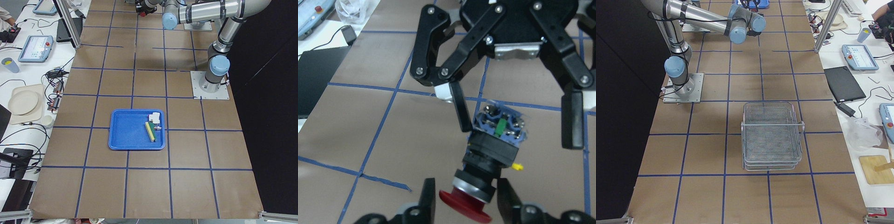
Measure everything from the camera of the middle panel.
Compute the depth of the small push-button switch at (x=491, y=151) in camera coordinates. Tell me briefly. Roughly 14.6 cm.
Teleop check: in the wrist view, should I jog up or down to line up with the small push-button switch at (x=491, y=151), and how far? Tell me briefly. Approximately 3.3 cm up.
The small push-button switch at (x=491, y=151) sideways from the fingers: how far? Tell me briefly. About 1.7 cm to the right.
